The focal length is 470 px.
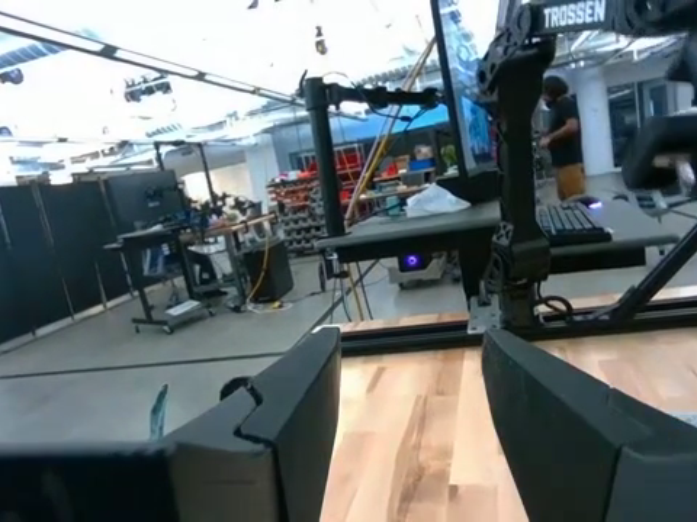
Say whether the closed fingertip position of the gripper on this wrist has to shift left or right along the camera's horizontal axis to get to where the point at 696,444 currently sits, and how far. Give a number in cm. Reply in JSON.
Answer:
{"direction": "right", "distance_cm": 2.7}

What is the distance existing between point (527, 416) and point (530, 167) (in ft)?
1.868

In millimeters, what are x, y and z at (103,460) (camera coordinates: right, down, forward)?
(-18, 15, 35)

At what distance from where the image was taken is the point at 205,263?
4.083 meters

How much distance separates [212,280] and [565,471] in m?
4.234

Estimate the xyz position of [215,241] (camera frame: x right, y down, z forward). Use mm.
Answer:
(-1120, -166, 4041)

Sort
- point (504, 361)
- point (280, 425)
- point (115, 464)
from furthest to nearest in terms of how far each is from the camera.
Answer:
point (504, 361) > point (280, 425) > point (115, 464)

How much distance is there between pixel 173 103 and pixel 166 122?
0.208m

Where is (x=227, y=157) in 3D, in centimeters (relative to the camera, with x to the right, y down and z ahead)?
(-121.0, -104.2, 478.0)

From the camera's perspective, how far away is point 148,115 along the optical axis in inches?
190.56

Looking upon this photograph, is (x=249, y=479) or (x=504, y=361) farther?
(x=504, y=361)

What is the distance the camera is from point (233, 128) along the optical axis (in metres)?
5.001

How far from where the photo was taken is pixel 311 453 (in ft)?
0.247

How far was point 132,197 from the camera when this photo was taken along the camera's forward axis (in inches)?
169.43

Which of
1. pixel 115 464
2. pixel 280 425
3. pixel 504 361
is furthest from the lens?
pixel 504 361

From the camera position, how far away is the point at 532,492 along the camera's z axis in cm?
7.9

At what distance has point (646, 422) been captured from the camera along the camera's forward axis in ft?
0.199

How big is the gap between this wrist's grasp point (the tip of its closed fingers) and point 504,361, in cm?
2.5

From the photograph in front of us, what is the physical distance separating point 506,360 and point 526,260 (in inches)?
22.40

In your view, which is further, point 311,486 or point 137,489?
point 311,486

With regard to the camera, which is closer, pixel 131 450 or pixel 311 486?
pixel 131 450

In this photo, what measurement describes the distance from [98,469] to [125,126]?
17.882ft

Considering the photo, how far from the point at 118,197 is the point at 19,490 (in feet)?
15.547

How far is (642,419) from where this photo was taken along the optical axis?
0.062 m

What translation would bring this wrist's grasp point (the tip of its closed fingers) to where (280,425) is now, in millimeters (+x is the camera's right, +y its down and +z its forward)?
(-24, 2, -46)

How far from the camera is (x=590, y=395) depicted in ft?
0.227
